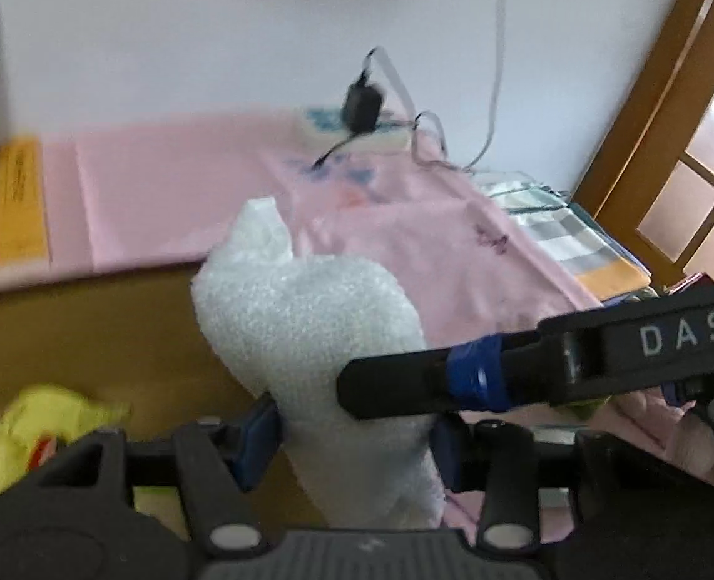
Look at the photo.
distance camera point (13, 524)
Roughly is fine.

approximately 2 inches

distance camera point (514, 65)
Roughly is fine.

approximately 34 inches

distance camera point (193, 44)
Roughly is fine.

approximately 20 inches

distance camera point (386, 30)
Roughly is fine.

approximately 26 inches

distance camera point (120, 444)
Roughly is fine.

approximately 3 inches

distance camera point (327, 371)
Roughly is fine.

approximately 5 inches

